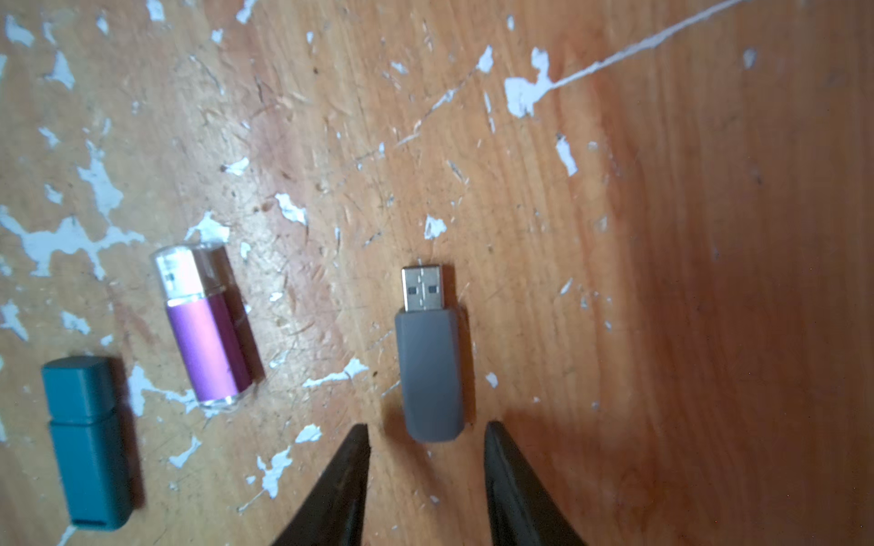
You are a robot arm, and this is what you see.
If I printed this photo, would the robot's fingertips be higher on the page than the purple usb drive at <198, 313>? no
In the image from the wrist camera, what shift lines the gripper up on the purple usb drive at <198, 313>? 74 mm left and 32 mm up
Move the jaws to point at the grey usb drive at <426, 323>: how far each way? 2 mm left and 30 mm up
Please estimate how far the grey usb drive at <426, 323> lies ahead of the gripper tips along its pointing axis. 16 mm
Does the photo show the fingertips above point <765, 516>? yes
